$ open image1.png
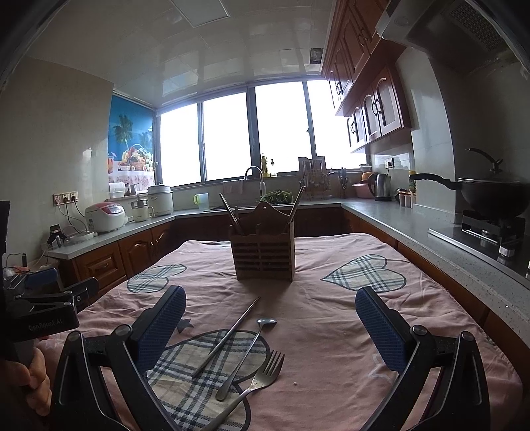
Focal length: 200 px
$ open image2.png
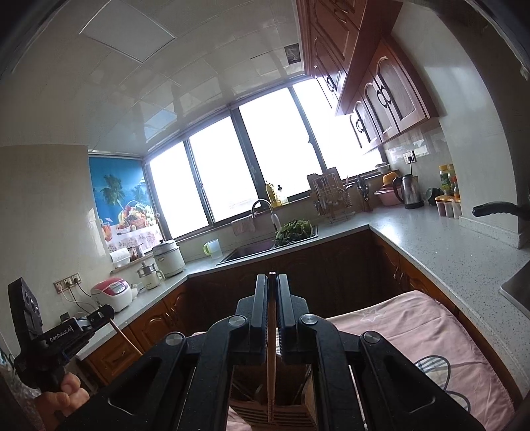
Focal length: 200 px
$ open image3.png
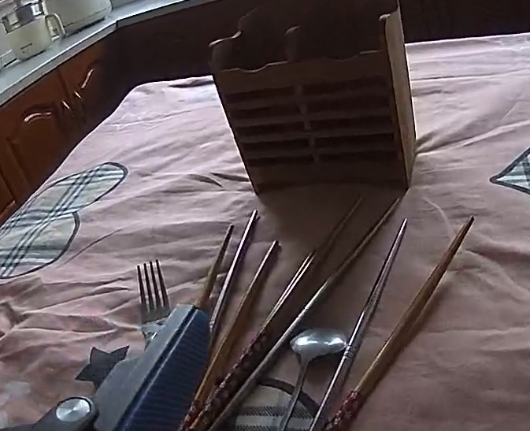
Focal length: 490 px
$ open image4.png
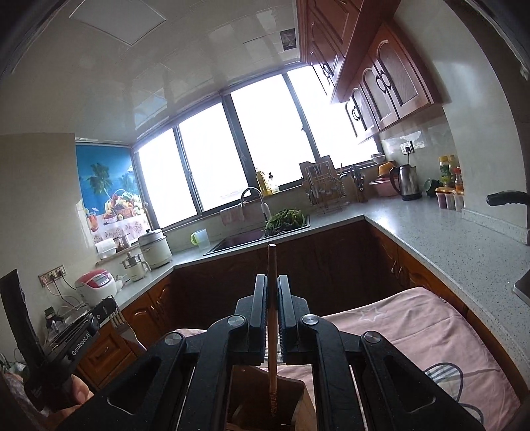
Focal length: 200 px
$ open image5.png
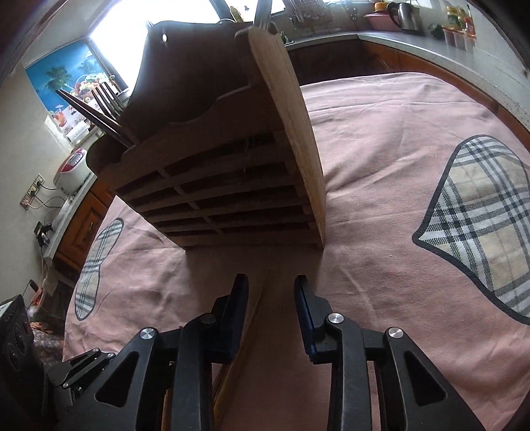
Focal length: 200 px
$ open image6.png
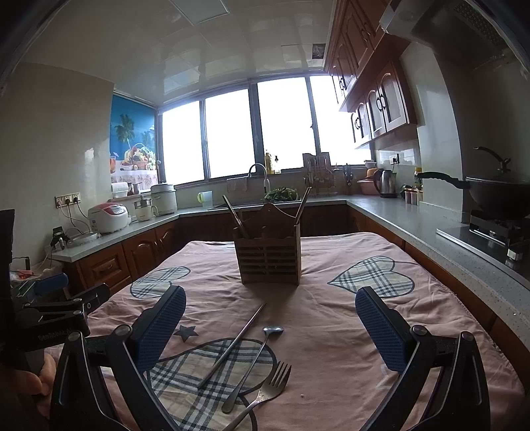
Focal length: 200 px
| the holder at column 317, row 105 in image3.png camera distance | 14.3 inches |
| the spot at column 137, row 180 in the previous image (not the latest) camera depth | 4.4 inches |
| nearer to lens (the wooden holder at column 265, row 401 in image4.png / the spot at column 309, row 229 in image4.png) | the wooden holder at column 265, row 401 in image4.png |
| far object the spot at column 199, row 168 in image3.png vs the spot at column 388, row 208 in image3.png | the spot at column 199, row 168 in image3.png |
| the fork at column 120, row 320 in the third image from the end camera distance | 7.1 inches |
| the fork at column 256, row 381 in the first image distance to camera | 7.8 inches |
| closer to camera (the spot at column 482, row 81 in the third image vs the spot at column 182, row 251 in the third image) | the spot at column 182, row 251 in the third image |
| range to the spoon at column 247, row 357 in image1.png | 9.5 inches |
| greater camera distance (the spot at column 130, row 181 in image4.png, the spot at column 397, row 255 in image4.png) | the spot at column 130, row 181 in image4.png |
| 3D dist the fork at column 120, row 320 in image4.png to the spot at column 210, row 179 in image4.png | 79.5 inches |
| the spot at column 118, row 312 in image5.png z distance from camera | 7.0 inches |
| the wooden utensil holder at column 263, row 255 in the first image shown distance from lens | 18.6 inches |
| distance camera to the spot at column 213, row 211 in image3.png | 16.9 inches |
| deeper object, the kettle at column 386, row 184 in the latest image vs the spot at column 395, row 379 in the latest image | the kettle at column 386, row 184 in the latest image |
